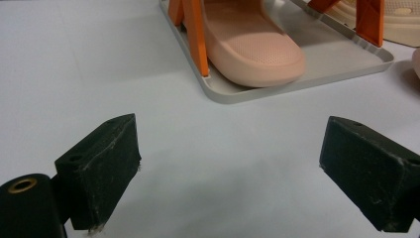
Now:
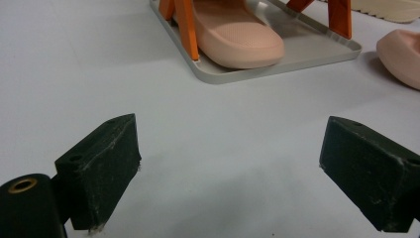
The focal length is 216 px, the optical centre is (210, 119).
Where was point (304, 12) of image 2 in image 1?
[328, 13]
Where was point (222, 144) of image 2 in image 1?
[231, 181]
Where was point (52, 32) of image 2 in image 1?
[57, 39]
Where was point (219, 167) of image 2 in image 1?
[227, 211]
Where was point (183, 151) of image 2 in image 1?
[188, 189]
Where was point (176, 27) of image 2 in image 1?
[186, 34]
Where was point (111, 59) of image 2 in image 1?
[115, 73]
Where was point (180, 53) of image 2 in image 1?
[189, 64]
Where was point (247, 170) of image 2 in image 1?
[258, 216]
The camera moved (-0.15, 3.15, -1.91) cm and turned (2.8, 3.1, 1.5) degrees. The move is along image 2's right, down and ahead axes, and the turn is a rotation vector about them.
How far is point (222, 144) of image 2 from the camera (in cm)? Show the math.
Match in image 1: (231, 181)
Lens distortion: small
Corrected for the turn = (231, 181) rotated by (-2.8, -3.1, -1.5) degrees = (221, 192)
Shift in y = 192 - 144 = 48 px
Pixels from centre = 192 - 119 = 73 px
Depth = (focal length × move down - pixels from centre × move ahead) / shift = (216 × 3.15 - 73 × (-1.91)) / 48 = (680.4 - (-139.43)) / 48 = 819.83 / 48 = 17.1 cm
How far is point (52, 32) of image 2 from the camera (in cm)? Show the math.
Match in image 1: (57, 39)
Lens distortion: small
Corrected for the turn = (57, 39) rotated by (-2.8, -3.1, -1.5) degrees = (40, 52)
Shift in y = 52 - 32 = 20 px
Pixels from centre = 52 - 119 = -67 px
Depth = (focal length × move down - pixels from centre × move ahead) / shift = (216 × 3.15 - (-67) × (-1.91)) / 20 = (680.4 - 127.97) / 20 = 552.43 / 20 = 27.6 cm
